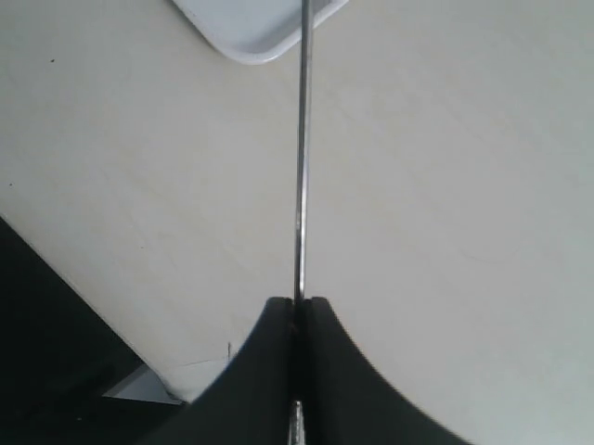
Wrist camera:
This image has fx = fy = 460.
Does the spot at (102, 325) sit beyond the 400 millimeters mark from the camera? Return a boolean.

false

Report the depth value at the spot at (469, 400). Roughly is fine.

approximately 300 millimeters

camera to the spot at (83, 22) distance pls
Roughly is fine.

approximately 304 millimeters

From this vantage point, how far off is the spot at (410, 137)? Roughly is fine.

approximately 320 millimeters

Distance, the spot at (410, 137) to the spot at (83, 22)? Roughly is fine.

approximately 232 millimeters

